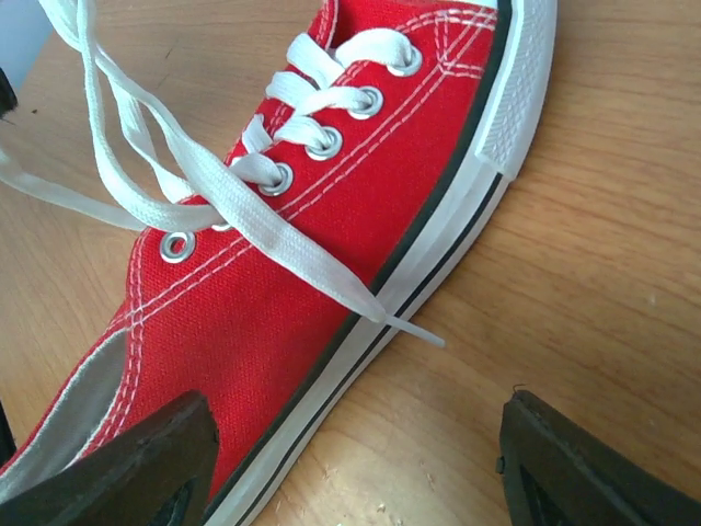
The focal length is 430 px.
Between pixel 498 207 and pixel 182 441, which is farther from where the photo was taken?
pixel 498 207

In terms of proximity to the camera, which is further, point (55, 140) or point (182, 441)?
point (55, 140)

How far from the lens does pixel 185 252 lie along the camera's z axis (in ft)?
0.367

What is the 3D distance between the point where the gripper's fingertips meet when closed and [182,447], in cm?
3.7

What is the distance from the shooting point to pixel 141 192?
0.339ft

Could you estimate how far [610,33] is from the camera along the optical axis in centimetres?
13.2

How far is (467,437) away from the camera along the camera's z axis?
4.73 inches

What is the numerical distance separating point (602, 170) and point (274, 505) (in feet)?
0.494

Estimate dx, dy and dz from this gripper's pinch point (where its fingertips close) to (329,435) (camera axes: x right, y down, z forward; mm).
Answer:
(-8, 25, 49)

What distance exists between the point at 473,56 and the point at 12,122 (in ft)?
1.902

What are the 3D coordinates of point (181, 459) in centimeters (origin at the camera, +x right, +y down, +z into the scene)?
(-3.1, 3.6, 7.7)

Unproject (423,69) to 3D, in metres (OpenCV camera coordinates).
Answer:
(0.019, -0.051, 0.114)

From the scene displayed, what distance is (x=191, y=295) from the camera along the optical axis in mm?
110

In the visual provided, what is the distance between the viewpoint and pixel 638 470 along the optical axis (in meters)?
0.059

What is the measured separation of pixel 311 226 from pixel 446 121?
0.046 meters

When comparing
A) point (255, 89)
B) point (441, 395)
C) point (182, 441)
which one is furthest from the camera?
point (255, 89)

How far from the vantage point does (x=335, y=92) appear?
11.7cm

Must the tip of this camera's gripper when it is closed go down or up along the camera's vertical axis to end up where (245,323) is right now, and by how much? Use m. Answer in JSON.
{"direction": "up", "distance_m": 0.018}

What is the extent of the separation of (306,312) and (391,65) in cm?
7.0

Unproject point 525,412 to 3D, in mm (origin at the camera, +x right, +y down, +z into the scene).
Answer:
(32, 28, 79)

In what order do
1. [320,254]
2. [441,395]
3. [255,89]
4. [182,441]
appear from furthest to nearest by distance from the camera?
[255,89], [441,395], [320,254], [182,441]

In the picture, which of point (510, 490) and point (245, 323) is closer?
point (510, 490)

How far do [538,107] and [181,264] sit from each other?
0.109 meters

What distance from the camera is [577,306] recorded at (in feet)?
0.376

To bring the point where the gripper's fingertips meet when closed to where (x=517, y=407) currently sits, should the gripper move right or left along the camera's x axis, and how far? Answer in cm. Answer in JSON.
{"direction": "right", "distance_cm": 3.1}

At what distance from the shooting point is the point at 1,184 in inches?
17.24
